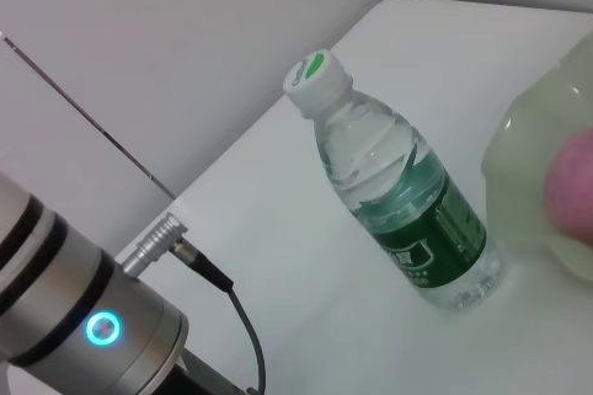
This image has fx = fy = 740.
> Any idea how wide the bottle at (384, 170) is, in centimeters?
That'd be about 5.6 cm.
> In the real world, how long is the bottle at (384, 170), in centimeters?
My estimate is 17.5 cm.
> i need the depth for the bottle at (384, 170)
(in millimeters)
I'd say 398 mm.
